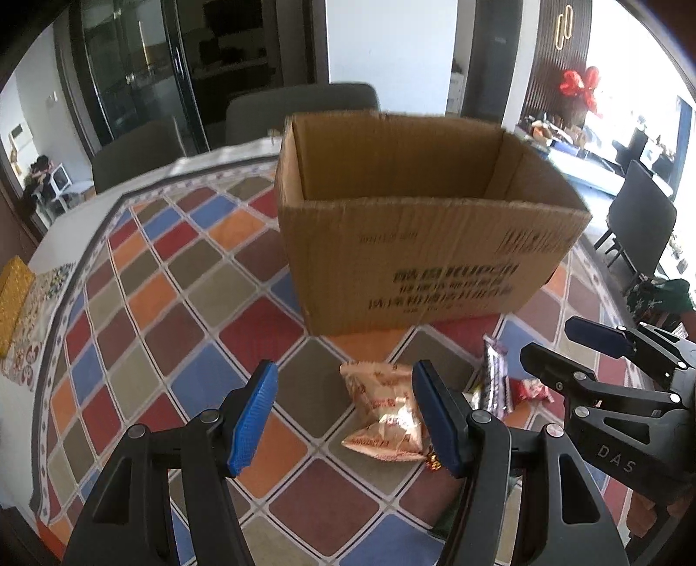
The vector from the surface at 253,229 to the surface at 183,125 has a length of 138.8 cm.
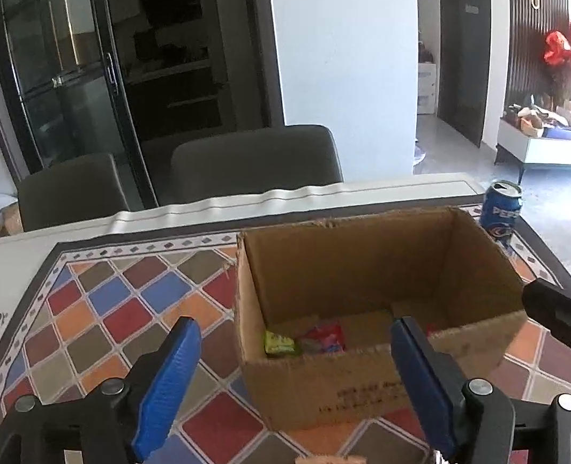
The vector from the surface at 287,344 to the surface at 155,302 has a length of 22.5 cm.
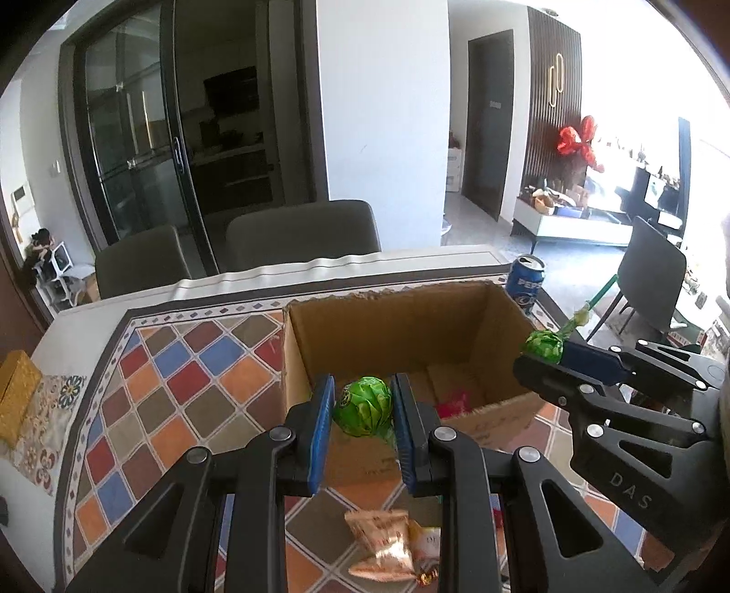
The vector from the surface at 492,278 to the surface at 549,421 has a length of 33.8 cm.
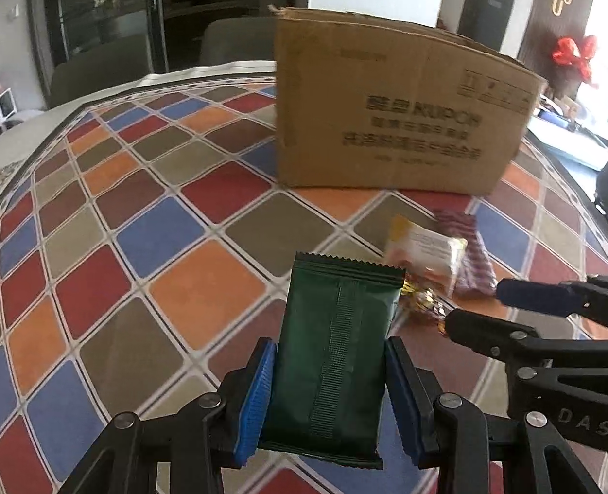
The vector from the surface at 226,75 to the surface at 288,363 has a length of 58.0 cm.
